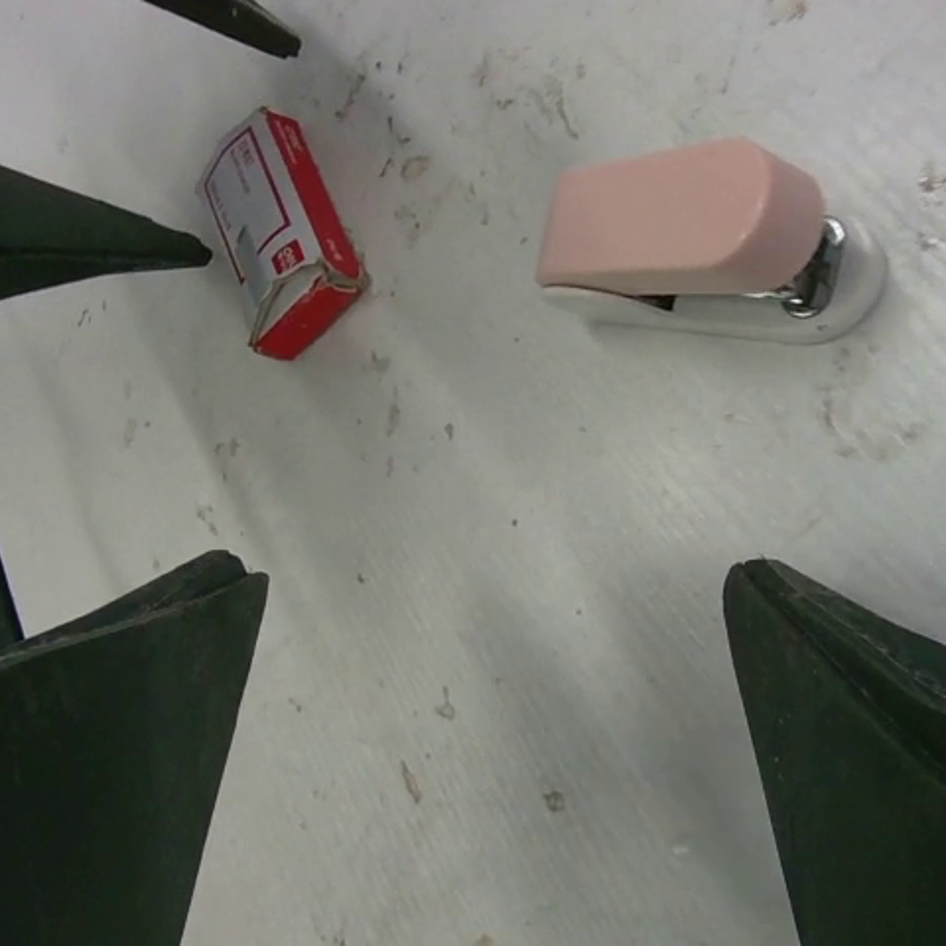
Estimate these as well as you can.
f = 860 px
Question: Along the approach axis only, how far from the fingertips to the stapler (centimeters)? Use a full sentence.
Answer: The forward offset of the stapler from the gripper's fingertips along the gripper's axis is 3.6 cm.

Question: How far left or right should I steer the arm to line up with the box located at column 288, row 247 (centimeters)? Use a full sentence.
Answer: The lateral shift required before the jaws line up with the box is 5.8 cm left.

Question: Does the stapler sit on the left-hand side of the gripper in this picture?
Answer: no

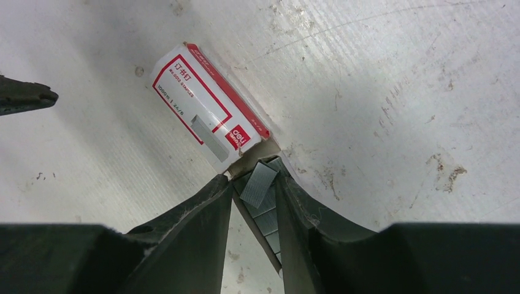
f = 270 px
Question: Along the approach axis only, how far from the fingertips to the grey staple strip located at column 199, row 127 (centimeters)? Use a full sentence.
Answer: The forward offset of the grey staple strip located at column 199, row 127 from the gripper's fingertips along the gripper's axis is 1.8 cm.

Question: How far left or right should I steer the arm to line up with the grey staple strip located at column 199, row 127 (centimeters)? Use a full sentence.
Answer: The lateral shift required before the jaws line up with the grey staple strip located at column 199, row 127 is 2.8 cm left.

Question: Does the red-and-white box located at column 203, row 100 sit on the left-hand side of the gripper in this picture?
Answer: yes

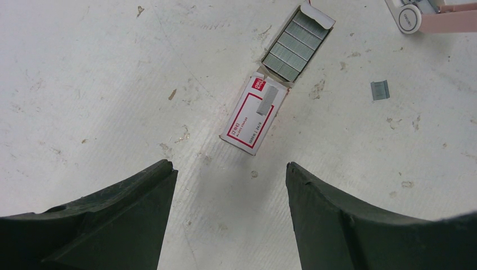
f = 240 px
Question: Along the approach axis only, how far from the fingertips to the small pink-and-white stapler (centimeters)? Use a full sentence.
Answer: The forward offset of the small pink-and-white stapler from the gripper's fingertips along the gripper's axis is 13.6 cm.

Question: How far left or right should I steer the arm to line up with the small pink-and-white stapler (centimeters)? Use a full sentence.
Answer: The lateral shift required before the jaws line up with the small pink-and-white stapler is 17.0 cm right.

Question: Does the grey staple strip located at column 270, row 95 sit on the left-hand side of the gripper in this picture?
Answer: no

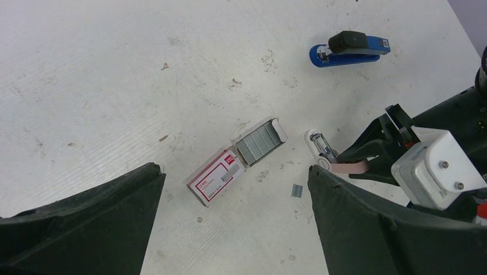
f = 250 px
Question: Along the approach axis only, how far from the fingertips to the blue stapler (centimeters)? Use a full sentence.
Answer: The forward offset of the blue stapler from the gripper's fingertips along the gripper's axis is 25.3 cm.

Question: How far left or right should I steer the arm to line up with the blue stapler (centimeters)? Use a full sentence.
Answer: The lateral shift required before the jaws line up with the blue stapler is 16.3 cm right.

